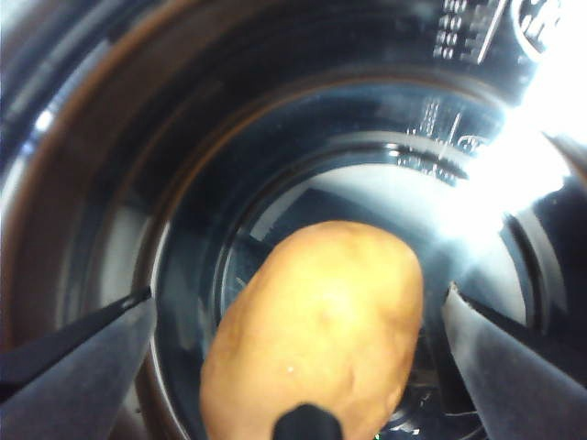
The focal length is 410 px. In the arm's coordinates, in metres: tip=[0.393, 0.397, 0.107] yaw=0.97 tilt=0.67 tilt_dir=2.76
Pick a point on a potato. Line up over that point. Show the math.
Potato: at (317, 330)
Spot straight below the gripper: (300, 298)
Gap right in the image: about 0.008 m
Gap up in the image: about -0.010 m
Image right, in the arm's axes = (cos(yaw), sin(yaw)) = (cos(0.97), sin(0.97)) = (0.565, 0.825)
Image up, in the arm's axes = (-sin(yaw), cos(yaw)) = (-0.825, 0.565)
Move = gap right * image right + gap up * image up = 0.008 * (0.565, 0.825) + (-0.010) * (-0.825, 0.565) = (0.013, 0.001) m
Goal = tip + move = (0.393, 0.397) + (0.013, 0.001) = (0.406, 0.398) m
Length of the move = sqrt(0.013^2 + 0.001^2) = 0.013 m
Already lined up (within 0.02 m)? 0.013 < 0.02, so yes
